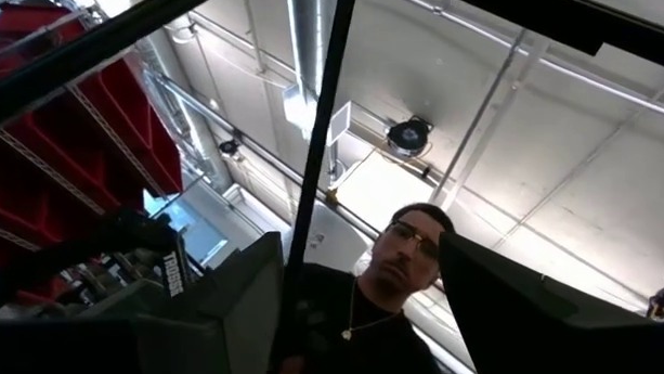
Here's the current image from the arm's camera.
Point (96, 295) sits 3.0 m from the camera.
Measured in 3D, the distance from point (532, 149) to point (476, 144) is 0.4 m.
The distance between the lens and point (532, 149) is 2.7 m.
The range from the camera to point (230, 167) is 5.6 m.
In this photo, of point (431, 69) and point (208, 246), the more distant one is point (208, 246).
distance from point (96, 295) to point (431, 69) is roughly 3.4 m
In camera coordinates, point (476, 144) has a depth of 2.9 m.
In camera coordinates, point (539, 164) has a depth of 2.8 m.
